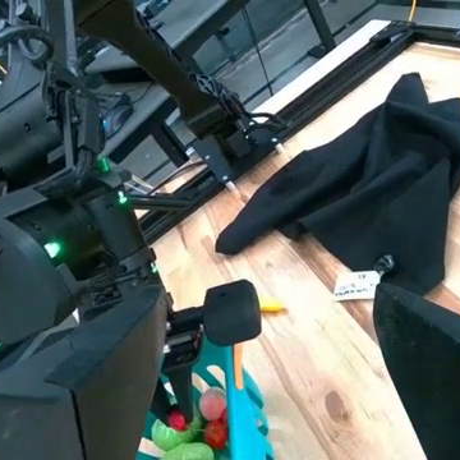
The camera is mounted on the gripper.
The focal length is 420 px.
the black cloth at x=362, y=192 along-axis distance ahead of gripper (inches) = 15.2
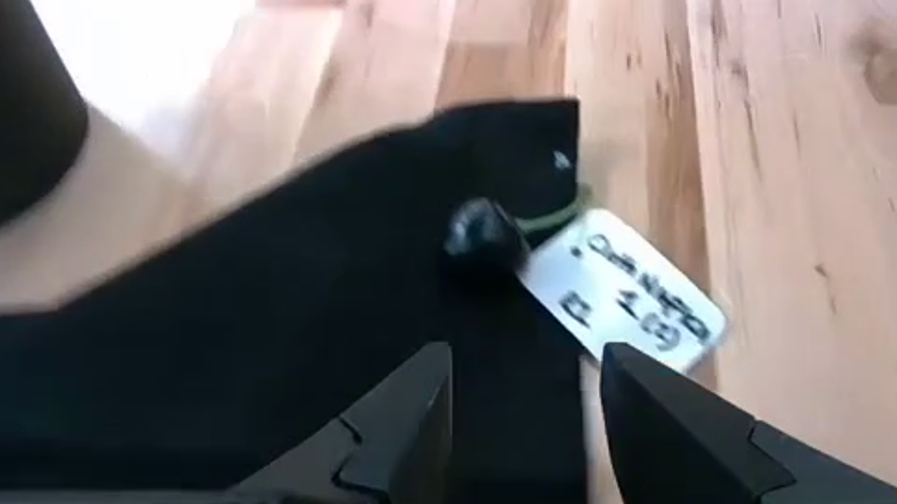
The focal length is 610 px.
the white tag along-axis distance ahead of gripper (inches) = 2.3
